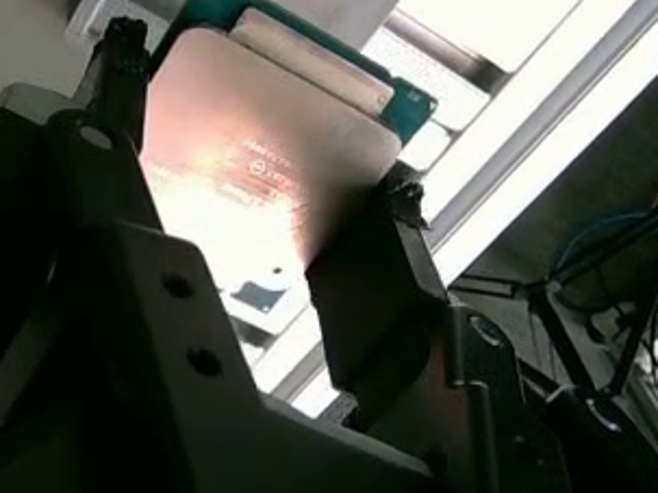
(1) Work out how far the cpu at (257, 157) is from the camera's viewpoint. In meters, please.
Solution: 0.141 m
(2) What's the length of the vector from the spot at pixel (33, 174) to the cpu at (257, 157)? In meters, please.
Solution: 0.046 m
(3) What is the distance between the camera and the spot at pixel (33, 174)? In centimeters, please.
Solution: 10.2 cm
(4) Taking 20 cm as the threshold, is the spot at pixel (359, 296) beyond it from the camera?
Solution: no
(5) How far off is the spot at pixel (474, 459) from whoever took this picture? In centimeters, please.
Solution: 9.3 cm
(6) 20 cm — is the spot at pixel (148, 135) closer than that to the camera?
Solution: yes
